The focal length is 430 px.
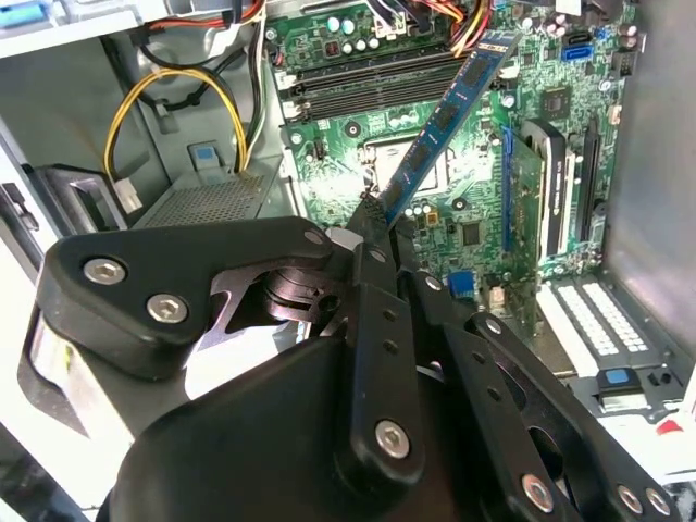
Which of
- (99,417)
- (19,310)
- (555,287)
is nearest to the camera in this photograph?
(99,417)

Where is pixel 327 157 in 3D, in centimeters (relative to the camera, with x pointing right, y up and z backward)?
(-1.4, 7.8, -33.3)

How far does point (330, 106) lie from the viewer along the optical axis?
308 millimetres

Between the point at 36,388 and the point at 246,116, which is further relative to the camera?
the point at 246,116

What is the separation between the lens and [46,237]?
0.658 ft

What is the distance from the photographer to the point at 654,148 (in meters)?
0.28

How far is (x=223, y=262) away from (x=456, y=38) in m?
0.20

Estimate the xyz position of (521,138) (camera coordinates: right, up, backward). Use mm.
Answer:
(121, 83, -297)

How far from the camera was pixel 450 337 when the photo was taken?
0.10m

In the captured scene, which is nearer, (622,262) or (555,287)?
(622,262)

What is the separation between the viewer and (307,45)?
29.0cm

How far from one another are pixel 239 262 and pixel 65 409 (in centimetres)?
4.3

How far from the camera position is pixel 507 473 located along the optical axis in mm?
66

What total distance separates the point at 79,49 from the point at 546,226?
31.3cm

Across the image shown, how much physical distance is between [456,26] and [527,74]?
0.08m

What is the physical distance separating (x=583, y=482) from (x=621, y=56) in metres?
0.30

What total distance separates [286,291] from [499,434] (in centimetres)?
6.0

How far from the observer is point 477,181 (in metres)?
0.34

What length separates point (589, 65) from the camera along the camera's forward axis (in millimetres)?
290

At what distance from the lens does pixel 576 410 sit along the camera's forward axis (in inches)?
3.76

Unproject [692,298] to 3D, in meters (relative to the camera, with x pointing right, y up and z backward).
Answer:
(0.220, -0.025, -0.271)

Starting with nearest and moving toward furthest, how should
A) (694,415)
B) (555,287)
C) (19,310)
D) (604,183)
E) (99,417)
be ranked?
(99,417) → (19,310) → (694,415) → (604,183) → (555,287)

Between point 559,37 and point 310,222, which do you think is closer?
point 310,222
